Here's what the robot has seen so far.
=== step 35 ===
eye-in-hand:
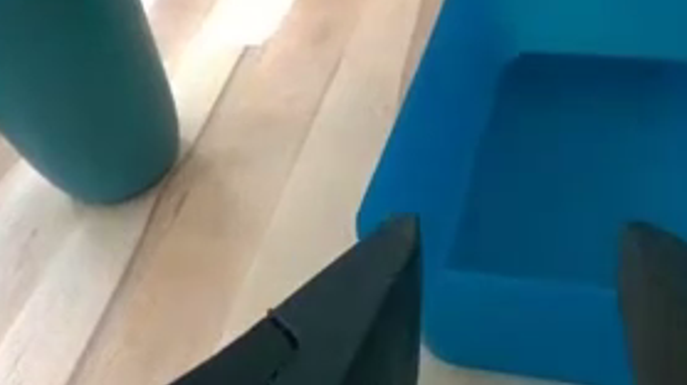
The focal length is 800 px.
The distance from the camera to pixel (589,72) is 35.6 centimetres.
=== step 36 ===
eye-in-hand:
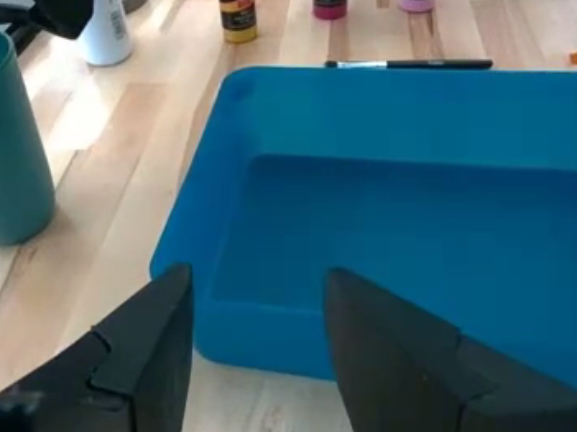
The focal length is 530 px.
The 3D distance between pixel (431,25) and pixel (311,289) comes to 32.1 centimetres.
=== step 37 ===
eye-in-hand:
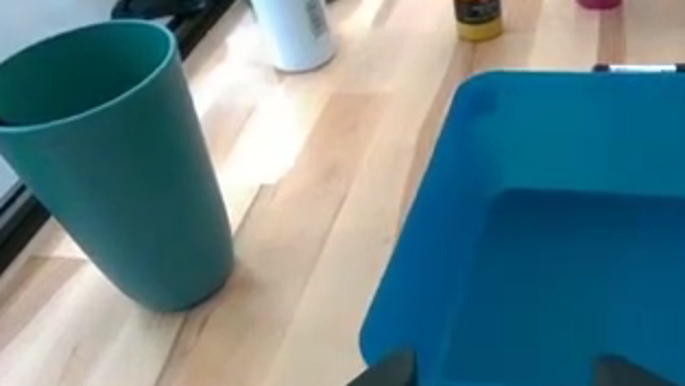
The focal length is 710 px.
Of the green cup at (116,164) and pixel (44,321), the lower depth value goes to the green cup at (116,164).
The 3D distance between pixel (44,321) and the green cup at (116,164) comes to 12.8 centimetres.
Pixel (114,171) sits 30.9 centimetres from the camera.
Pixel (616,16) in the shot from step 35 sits 34.5 centimetres from the camera.
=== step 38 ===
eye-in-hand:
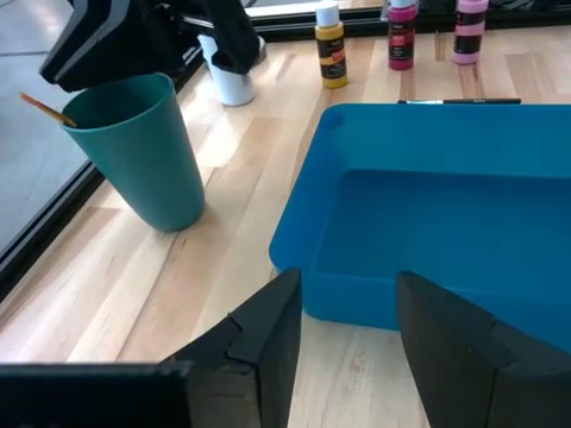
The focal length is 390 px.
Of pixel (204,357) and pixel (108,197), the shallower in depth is pixel (204,357).
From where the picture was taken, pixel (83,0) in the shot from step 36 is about 24.5 centimetres away.
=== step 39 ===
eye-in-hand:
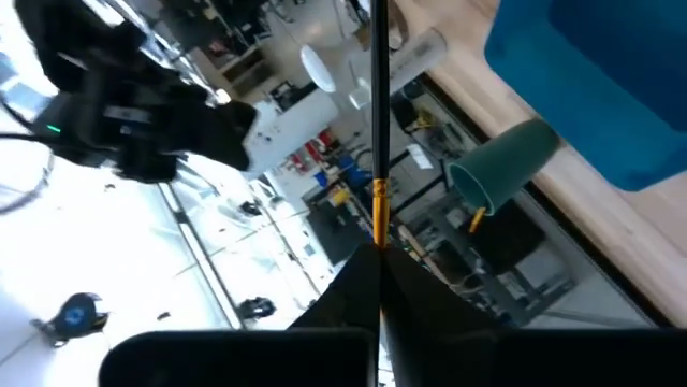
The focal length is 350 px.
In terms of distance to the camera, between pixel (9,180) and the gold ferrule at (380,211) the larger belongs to pixel (9,180).
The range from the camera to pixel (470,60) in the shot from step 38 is 48.0 centimetres.
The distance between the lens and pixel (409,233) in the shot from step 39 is 319.7 centimetres.
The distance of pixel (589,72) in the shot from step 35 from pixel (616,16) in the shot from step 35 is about 2.9 centimetres.
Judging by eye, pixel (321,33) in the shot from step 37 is 51.8 centimetres from the camera.
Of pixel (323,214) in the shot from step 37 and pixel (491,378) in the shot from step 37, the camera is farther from pixel (323,214) in the shot from step 37.
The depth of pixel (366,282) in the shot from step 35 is 8.6 centimetres.
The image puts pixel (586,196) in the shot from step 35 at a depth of 31.5 centimetres.
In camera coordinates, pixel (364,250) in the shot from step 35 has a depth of 9.7 centimetres.
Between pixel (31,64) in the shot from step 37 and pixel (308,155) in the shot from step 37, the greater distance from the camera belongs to pixel (308,155) in the shot from step 37.
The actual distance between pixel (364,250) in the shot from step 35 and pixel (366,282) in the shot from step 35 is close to 1.1 centimetres.
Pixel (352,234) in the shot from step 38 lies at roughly 32.3 centimetres from the camera.
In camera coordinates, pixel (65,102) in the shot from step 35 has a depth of 32.6 centimetres.
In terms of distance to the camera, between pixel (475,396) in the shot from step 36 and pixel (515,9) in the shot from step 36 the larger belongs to pixel (515,9) in the shot from step 36.
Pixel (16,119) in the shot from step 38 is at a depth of 267.4 centimetres.
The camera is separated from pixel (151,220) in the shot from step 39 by 348.8 centimetres.
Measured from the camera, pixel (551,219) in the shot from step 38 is 29.2 centimetres away.
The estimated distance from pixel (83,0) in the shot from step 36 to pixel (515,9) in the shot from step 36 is 42.5 centimetres.
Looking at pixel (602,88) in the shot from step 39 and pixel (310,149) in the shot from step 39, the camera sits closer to pixel (602,88) in the shot from step 39.
